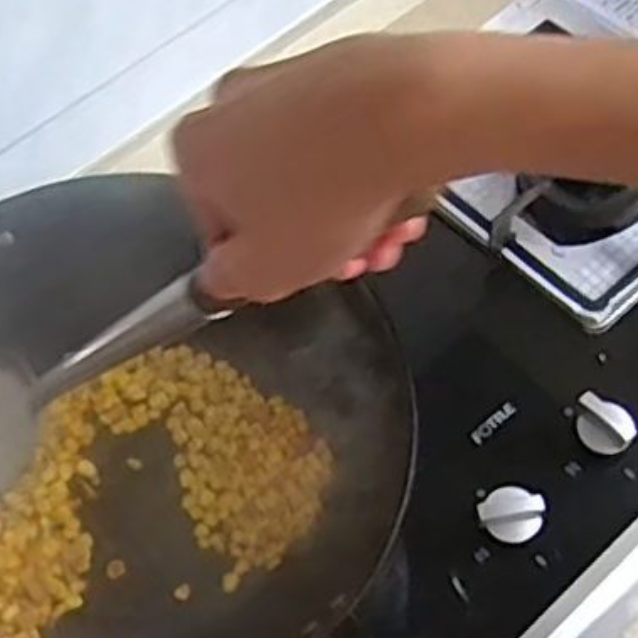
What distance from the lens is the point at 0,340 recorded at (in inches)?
26.18

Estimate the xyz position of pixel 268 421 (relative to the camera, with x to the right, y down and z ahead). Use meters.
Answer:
(-0.033, 0.069, 0.638)

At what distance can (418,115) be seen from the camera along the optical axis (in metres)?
0.266

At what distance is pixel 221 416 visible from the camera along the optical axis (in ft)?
2.130

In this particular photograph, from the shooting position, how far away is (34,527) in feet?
2.023

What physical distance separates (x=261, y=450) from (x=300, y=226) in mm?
357

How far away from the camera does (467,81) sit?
25.6cm

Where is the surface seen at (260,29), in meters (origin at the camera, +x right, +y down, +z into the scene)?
(-0.049, -0.244, 0.839)

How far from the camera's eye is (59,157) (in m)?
0.785

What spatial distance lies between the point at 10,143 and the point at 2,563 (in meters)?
0.325

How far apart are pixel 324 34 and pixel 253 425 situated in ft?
1.376

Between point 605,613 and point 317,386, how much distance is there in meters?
0.262

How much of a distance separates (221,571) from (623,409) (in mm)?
300

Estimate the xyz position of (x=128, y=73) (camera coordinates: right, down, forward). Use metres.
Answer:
(-0.149, -0.192, 0.784)

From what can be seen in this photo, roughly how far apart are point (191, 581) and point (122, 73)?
0.406m

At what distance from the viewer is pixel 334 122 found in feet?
0.906

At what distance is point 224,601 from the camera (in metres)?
0.588

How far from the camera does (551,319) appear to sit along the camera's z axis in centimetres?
74.4
